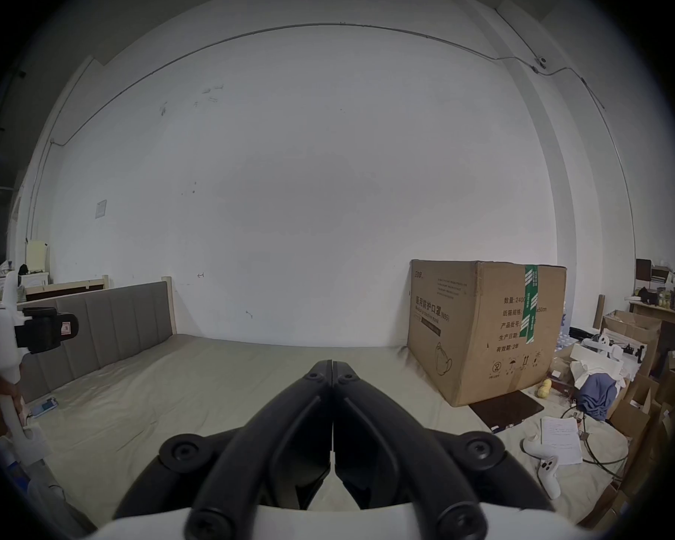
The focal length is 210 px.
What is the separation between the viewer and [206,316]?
3.769ft

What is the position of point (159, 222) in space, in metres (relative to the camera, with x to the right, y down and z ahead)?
(-1.238, -0.341, 1.111)

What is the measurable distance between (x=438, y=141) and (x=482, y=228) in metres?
0.63

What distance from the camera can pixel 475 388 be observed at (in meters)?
0.55

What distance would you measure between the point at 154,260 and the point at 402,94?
6.877 ft

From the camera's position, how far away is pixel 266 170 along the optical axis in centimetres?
112.3

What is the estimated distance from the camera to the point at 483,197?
112.9 cm

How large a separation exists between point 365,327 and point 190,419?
96.2 centimetres

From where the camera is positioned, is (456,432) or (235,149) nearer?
(456,432)

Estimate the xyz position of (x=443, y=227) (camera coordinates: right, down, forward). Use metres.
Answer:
(0.624, -0.251, 1.143)

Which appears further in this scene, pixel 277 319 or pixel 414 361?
pixel 277 319

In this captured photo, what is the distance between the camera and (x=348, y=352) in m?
1.07

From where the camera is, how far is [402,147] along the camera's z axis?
3.679ft

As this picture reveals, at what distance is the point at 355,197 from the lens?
1.14m

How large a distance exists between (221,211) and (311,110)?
865 millimetres

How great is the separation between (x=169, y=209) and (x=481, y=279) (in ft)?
5.66

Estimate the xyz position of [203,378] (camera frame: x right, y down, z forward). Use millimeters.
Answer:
(-541, 442, 675)

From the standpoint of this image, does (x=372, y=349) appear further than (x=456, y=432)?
Yes

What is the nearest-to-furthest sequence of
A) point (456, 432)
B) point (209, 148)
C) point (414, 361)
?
point (456, 432) < point (414, 361) < point (209, 148)

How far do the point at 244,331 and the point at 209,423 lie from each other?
742 millimetres

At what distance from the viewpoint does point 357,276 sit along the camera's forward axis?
1.16m

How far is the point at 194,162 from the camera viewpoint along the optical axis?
110.2 cm

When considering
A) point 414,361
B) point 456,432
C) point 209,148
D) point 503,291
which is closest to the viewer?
point 456,432
